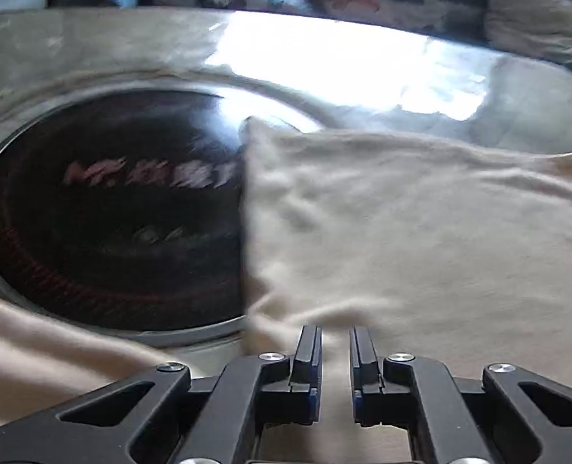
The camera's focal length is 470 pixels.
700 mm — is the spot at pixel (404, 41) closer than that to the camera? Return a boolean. true
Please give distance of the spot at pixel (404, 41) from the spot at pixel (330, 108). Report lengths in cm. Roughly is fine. It comes to 25 cm.
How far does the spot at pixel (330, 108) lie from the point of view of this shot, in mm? Depth: 352 mm.
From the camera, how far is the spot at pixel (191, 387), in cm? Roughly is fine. Roughly 10 cm from the viewpoint.
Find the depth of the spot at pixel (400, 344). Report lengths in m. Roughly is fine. It's 0.19 m away.
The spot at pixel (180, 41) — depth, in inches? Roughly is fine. It's 17 in away.
